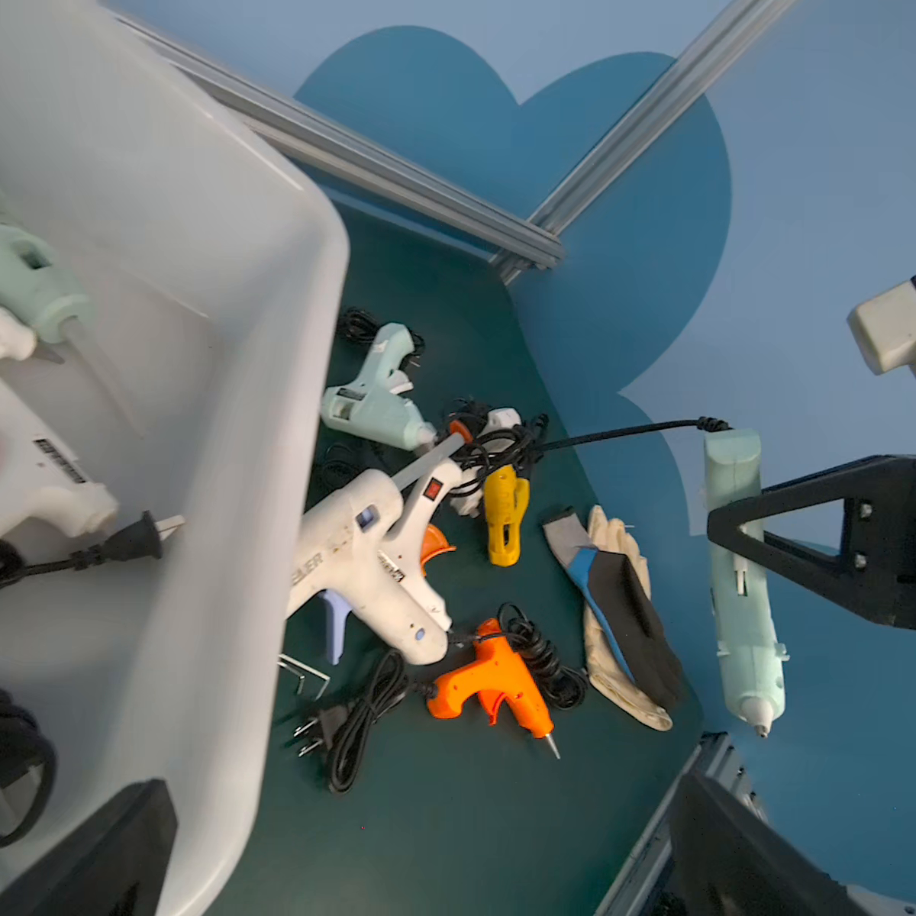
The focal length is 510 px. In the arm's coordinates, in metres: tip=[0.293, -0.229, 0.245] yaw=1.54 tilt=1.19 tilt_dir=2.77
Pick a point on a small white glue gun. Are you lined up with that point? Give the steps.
Small white glue gun: at (359, 545)
Where the gripper would land if it went straight down: (211, 819)
Error right in the image ~ 0.092 m
Error up in the image ~ 0.158 m
Image right, in the arm's axes = (cos(yaw), sin(yaw)) = (cos(1.54), sin(1.54)) = (0.031, 1.000)
Image up, in the arm's axes = (-sin(yaw), cos(yaw)) = (-1.000, 0.031)
Move = error right * image right + error up * image up = 0.092 * (0.031, 1.000) + 0.158 * (-1.000, 0.031) = (-0.155, 0.097) m
Goal = tip + move = (0.293, -0.229) + (-0.155, 0.097) = (0.138, -0.132) m
Length of the move = sqrt((-0.155)**2 + 0.097**2) = 0.183 m
Lined up (within 0.02 m)? 0.183 >= 0.02, so no
